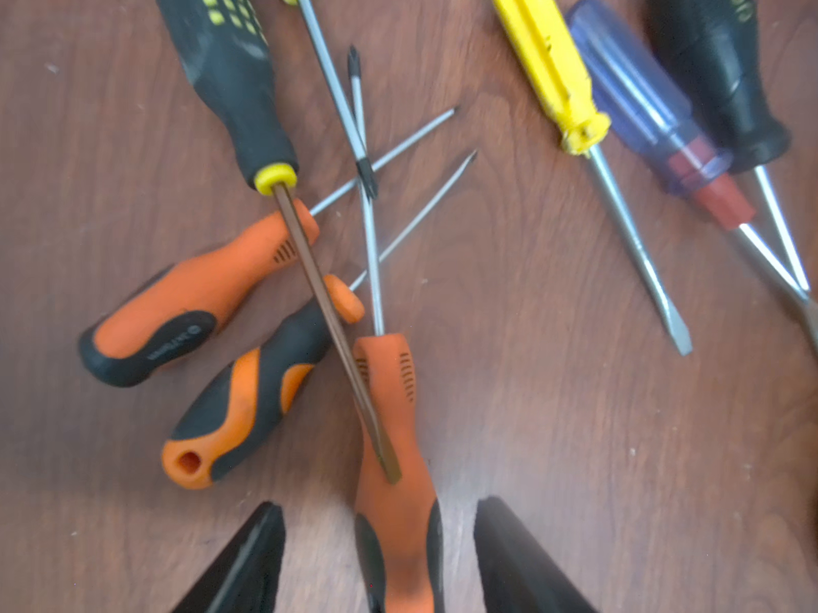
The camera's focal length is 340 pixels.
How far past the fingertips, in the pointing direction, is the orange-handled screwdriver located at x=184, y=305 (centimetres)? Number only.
3.4

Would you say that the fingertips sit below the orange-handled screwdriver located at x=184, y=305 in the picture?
yes

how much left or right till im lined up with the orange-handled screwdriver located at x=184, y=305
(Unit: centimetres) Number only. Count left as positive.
+6.2

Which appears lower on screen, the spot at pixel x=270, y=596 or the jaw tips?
the spot at pixel x=270, y=596

